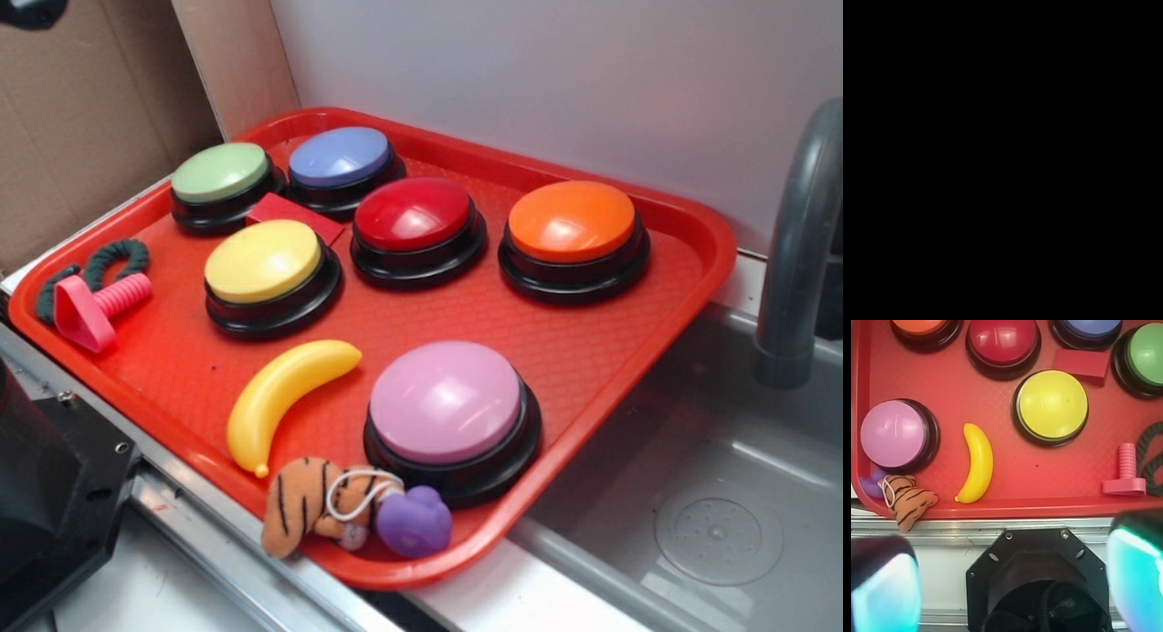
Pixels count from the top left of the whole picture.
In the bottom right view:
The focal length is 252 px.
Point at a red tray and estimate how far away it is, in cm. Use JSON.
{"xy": [1028, 474], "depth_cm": 29.0}
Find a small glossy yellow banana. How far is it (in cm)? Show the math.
Location: (976, 463)
Edges: (971, 503), (980, 429)
Size in the image = √((980 − 971)² + (503 − 429)²) = 75 px
Actual size ≈ 8.2 cm
Depth = focal length × actual size ÷ size in the image = 252 × 8.2 ÷ 75 = 27.6 cm
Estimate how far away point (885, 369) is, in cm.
29.0
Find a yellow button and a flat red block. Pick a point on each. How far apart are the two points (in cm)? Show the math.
Yellow button: pixel (1052, 405), depth ≈ 25.7 cm
Flat red block: pixel (1082, 367), depth ≈ 28.3 cm
Difference across the image ≈ 6.3 cm
Depth difference = 28.3 − 25.7 = 2.6 cm
Straight-line distance = √(difference across the image² + depth difference²) = √(6.3² + 2.6²) = 6.8 cm
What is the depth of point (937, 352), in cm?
29.3
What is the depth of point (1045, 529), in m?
0.27
